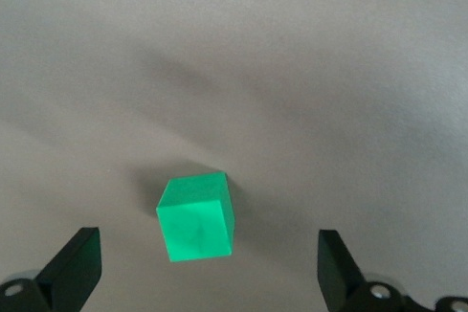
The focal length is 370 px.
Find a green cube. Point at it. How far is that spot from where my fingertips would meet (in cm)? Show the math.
Where the fingertips would meet: at (207, 251), depth ~ 16.4 cm
Green cube: at (197, 217), depth ~ 18.8 cm
Forward = object depth - fingertip depth = 18.8 - 16.4 = 2.4 cm
Right of the fingertips ~ -0.6 cm
Down from the fingertips ~ -0.8 cm
Total distance = sqrt(forward**2 + right**2 + down**2) = sqrt(2.4**2 + (-0.6)**2 + (-0.8)**2) = 2.6 cm
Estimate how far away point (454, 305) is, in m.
0.096
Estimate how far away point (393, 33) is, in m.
0.193
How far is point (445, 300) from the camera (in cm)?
10.0
